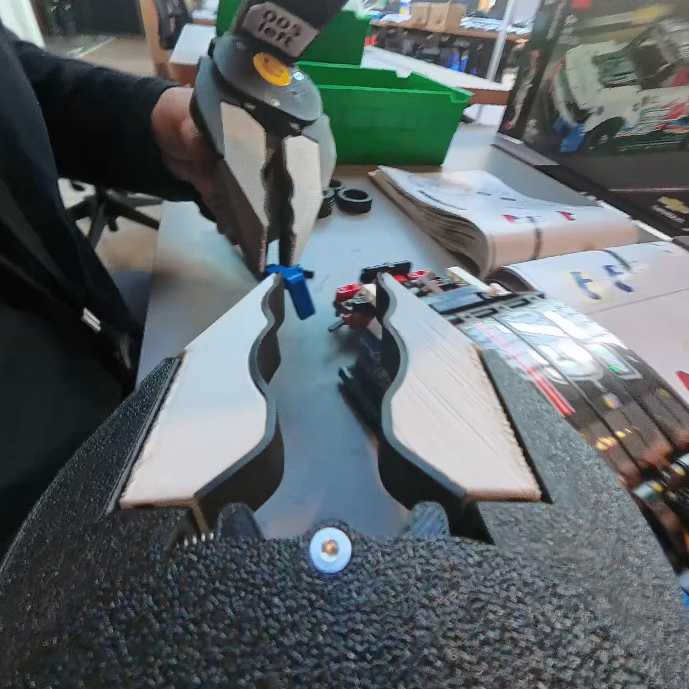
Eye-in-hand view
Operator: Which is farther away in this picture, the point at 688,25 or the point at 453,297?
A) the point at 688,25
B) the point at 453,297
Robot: A
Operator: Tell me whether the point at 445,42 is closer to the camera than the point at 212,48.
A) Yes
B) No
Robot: B
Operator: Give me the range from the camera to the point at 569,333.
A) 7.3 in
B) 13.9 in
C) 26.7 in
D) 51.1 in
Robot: A
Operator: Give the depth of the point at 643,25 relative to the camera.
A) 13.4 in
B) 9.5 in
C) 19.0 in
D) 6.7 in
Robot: C
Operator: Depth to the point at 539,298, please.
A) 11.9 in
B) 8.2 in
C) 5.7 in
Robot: B
